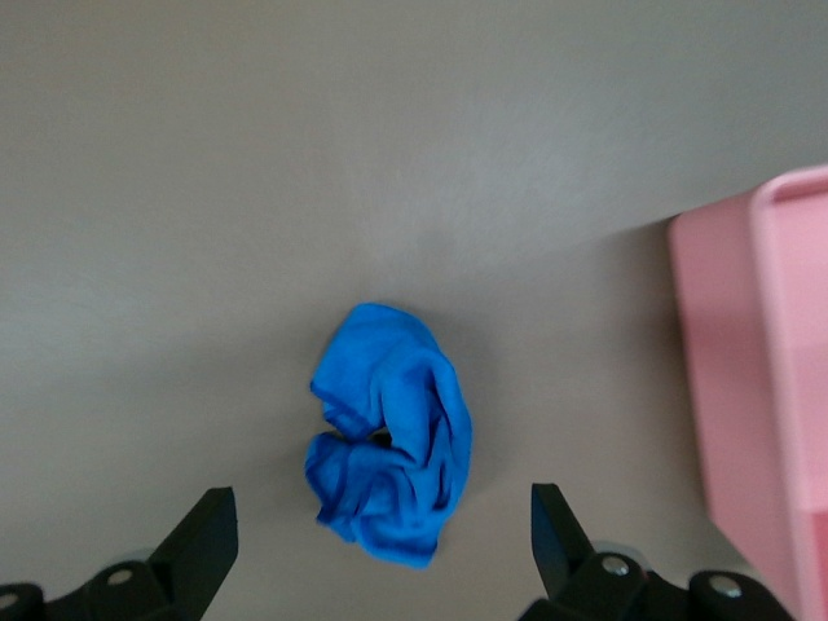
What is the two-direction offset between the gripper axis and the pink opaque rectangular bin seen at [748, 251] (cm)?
Go 17.1 centimeters right and 8.0 centimeters up.
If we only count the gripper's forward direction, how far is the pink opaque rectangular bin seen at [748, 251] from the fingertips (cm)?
Roughly 8.3 centimeters.
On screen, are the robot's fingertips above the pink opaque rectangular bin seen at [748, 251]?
No.
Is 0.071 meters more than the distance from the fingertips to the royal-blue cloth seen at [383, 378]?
No.
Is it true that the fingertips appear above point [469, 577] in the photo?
Yes.
